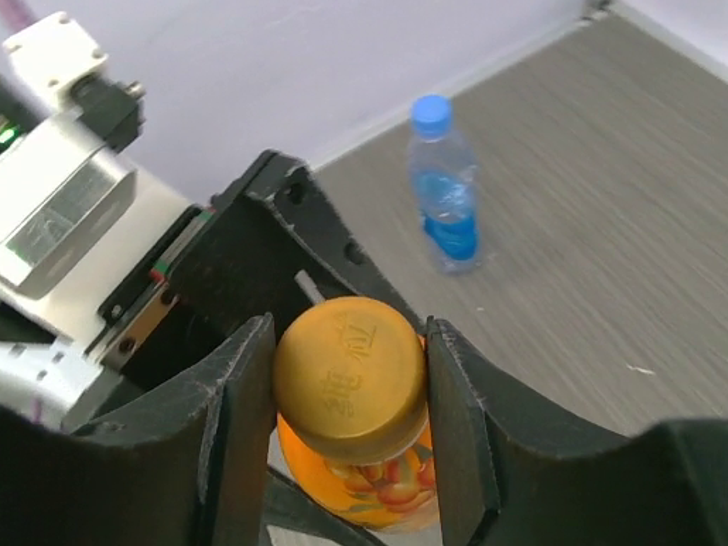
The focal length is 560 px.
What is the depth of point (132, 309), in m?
0.182
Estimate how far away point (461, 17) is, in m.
0.754
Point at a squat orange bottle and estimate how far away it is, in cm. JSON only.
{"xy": [349, 371], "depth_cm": 13.7}
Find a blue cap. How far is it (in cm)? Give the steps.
Position in the image: (431, 113)
Endpoints: (431, 95), (431, 137)
Size in the image = 137 - 95 = 42 px
True size ≈ 3.4 cm
Distance from the camera = focal length × true size / size in the image = 560 × 3.4 / 42 = 45.3 cm
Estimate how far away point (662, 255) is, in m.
0.563
